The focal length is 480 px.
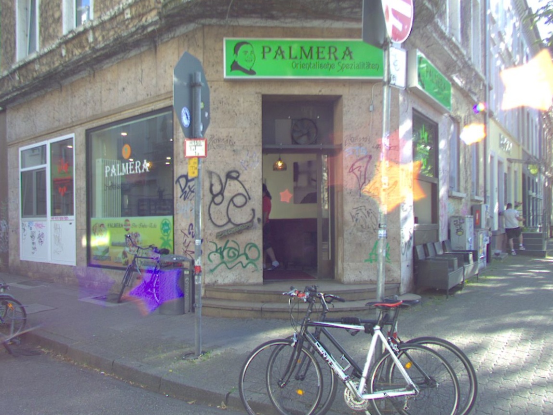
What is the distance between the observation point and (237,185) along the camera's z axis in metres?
7.38

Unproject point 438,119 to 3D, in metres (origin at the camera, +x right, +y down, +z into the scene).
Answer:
(3.14, -1.67, 9.98)

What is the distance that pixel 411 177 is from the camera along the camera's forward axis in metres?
8.33

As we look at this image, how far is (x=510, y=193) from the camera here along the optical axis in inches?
821

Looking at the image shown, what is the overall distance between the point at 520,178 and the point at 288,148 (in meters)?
18.5

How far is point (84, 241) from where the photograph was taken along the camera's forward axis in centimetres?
952

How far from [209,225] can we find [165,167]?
27.5 feet

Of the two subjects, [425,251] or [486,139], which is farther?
[486,139]

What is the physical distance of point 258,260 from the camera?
24.4 ft

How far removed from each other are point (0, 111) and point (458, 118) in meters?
11.9

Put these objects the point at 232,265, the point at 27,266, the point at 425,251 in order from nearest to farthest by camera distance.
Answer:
the point at 232,265
the point at 425,251
the point at 27,266

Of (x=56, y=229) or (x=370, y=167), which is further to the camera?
(x=56, y=229)

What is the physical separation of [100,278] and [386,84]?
7118mm

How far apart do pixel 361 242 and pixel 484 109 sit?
896 centimetres

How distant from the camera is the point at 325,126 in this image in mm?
8154

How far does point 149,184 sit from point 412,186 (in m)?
9.85

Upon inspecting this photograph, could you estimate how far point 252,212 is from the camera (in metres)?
7.38

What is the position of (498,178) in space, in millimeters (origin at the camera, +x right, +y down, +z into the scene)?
(7536, -941, 17666)

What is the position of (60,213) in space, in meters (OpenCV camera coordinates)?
(-5.07, 0.14, 10.80)

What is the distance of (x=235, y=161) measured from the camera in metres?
7.39

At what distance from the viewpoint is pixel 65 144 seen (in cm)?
1058

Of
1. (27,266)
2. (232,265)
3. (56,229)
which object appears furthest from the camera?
(27,266)

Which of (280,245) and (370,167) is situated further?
(280,245)
